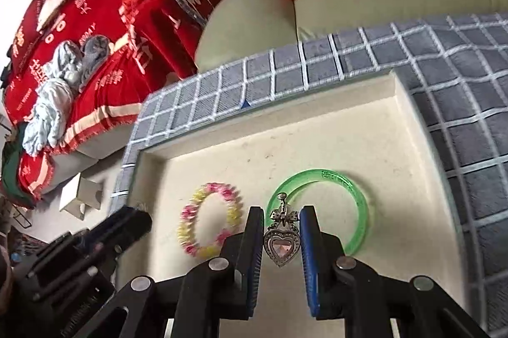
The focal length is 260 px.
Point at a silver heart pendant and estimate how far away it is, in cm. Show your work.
Location: (282, 245)
Endpoints: (268, 256), (294, 231)
Size in the image = √((294 - 268)² + (256 - 231)²) = 36 px
Physical size ≈ 1.8 cm
Distance = focal length × physical size / size in the image = 260 × 1.8 / 36 = 13.0 cm
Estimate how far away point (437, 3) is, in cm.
38.5
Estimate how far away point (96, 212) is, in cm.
124.5
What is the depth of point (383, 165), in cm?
18.7
